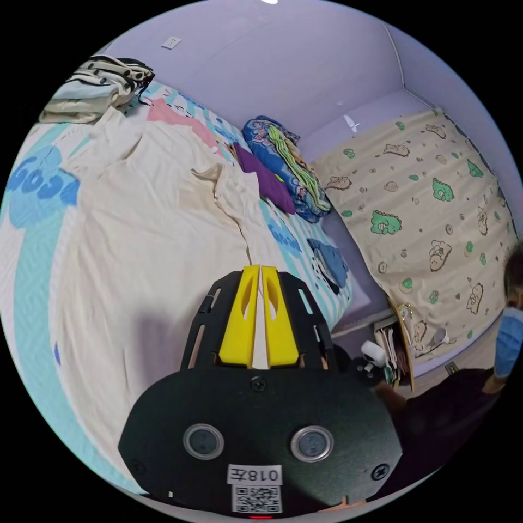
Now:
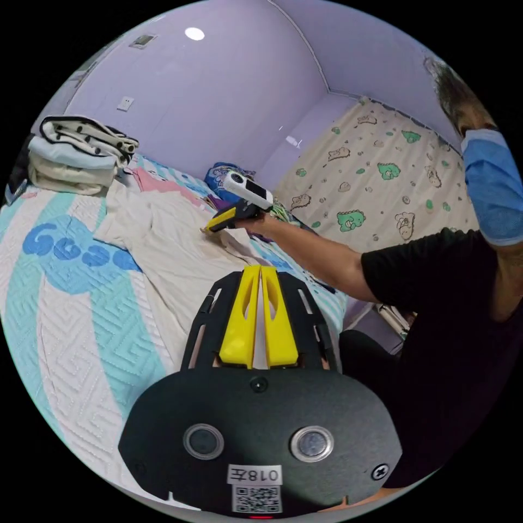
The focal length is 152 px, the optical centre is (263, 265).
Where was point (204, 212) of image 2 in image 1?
[214, 156]
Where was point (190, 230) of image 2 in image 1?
[181, 168]
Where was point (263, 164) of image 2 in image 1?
[311, 133]
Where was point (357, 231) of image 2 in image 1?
[388, 238]
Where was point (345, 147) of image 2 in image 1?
[405, 147]
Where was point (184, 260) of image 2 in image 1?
[144, 201]
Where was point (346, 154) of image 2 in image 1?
[404, 153]
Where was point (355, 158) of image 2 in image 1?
[412, 162]
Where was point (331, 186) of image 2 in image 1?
[377, 180]
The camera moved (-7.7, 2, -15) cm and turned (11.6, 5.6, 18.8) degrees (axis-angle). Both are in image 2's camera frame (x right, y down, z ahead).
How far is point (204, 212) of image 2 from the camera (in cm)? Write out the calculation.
In image 1: (214, 156)
Lens distortion: too large to triangulate
Depth ~ 69.3 cm
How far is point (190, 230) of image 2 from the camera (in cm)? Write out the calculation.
In image 1: (181, 168)
Lens distortion: too large to triangulate
Depth ~ 52.4 cm
